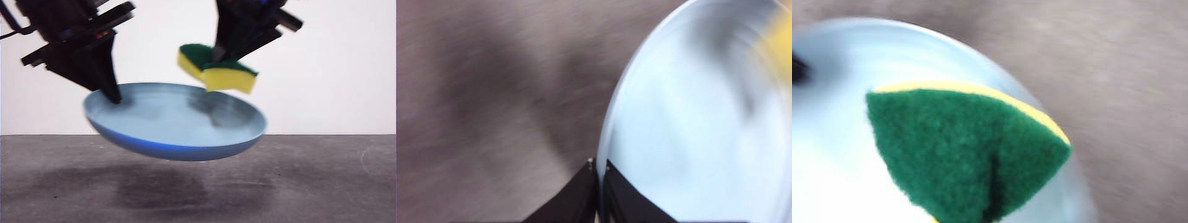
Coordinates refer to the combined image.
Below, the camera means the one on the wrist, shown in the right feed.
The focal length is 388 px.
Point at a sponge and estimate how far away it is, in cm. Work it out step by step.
Location: (967, 149)
Endpoints: (900, 91), (1023, 203)
Apparent size = √((1023 - 900)² + (203 - 91)²) = 166 px
Physical size ≈ 5.8 cm
Depth = focal length × physical size / apparent size = 388 × 5.8 / 166 = 13.6 cm
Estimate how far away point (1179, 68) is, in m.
0.291
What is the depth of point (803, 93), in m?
0.245
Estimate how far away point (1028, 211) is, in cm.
26.5
